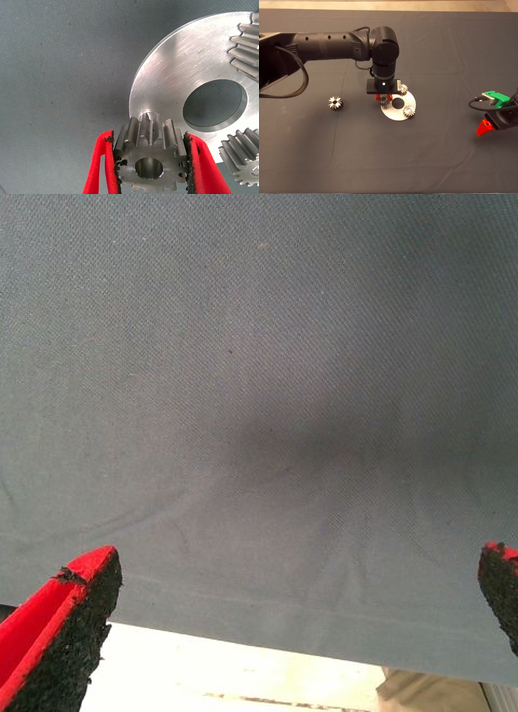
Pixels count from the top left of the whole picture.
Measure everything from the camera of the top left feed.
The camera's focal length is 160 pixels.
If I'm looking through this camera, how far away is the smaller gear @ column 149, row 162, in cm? 8.6 centimeters
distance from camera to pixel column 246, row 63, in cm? 9.9 centimeters
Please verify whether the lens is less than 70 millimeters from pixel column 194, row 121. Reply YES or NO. NO
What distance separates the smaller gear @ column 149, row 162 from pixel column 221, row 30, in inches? 3.6 inches
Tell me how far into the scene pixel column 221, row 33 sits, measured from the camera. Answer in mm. 100 millimeters
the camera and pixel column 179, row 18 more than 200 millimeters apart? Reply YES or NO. NO
